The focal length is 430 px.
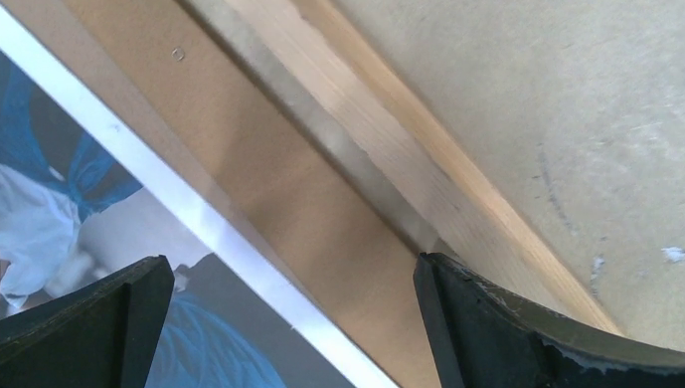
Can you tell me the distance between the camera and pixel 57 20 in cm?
15.2

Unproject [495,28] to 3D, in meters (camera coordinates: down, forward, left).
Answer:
(-0.048, 0.126, -0.044)

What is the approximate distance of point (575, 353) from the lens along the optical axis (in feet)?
0.22

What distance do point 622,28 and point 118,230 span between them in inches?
7.66

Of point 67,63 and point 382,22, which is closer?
point 382,22

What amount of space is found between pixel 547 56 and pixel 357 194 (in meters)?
0.07

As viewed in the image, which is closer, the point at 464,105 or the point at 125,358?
the point at 125,358

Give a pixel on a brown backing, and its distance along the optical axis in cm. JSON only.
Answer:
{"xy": [218, 158], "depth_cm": 15.8}

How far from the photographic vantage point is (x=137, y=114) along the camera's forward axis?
0.522 ft

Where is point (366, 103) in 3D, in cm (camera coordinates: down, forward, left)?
(-2.8, 13.4, -0.7)

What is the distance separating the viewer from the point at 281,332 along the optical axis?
0.18 m

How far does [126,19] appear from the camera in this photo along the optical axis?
0.15 meters

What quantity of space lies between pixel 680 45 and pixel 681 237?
58 mm

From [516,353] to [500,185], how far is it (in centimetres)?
6.9

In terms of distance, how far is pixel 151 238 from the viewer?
7.02 inches

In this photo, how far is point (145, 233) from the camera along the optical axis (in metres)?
0.18

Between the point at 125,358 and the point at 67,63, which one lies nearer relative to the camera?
the point at 125,358

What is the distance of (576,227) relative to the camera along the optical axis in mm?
142
